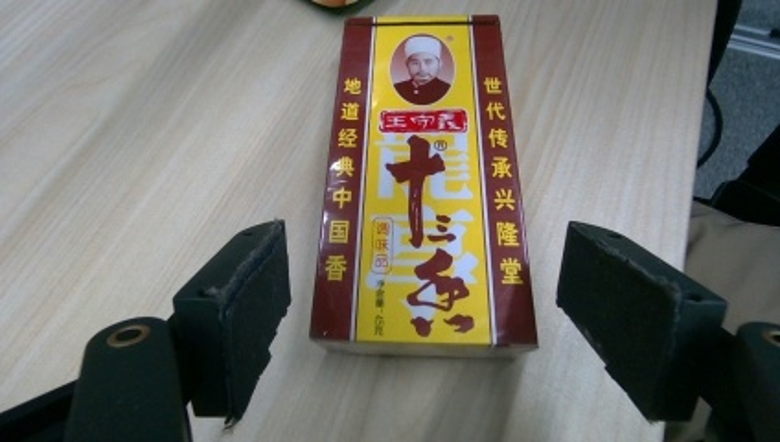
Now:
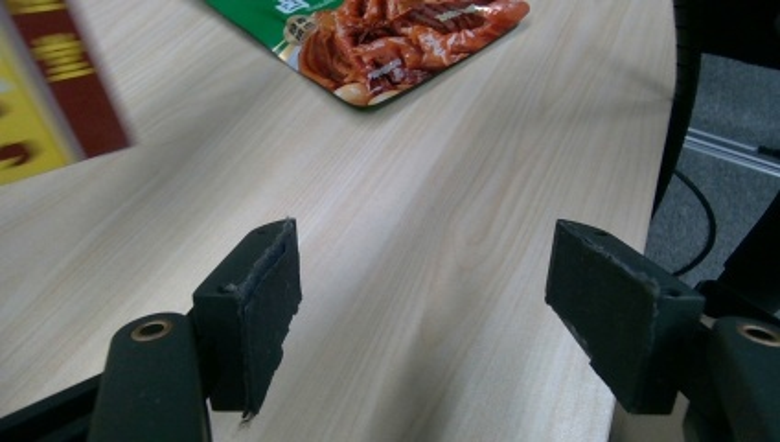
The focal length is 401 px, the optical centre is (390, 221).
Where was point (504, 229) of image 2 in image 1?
[528, 144]
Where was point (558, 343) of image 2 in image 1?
hidden
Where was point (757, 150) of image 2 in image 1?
[769, 34]
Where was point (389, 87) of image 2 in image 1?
out of view
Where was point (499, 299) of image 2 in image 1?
[529, 230]
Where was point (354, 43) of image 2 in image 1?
out of view
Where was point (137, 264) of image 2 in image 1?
[88, 232]
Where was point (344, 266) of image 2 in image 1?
hidden
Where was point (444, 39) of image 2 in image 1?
out of view
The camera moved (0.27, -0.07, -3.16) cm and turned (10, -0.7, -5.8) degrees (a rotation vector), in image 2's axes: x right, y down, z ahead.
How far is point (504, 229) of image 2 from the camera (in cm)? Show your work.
Same point in image 1: (528, 144)
Lens distortion: small
Without the rotation = (528, 144) rotated by (-10, 0.7, 5.8) degrees = (535, 229)
Parallax in x = 535 - 504 = 31 px
Pixels from centre = 535 - 390 = 145 px
Depth = (focal length * move right - pixels from centre * move ahead) / parallax = (401 * 0.27 - 145 * (-3.16)) / 31 = (108.27 - (-458.2)) / 31 = 566.47 / 31 = 18.3 cm
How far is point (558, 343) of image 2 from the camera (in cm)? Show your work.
Same point in image 1: hidden, so can't triangulate
Estimated depth: about 15.6 cm
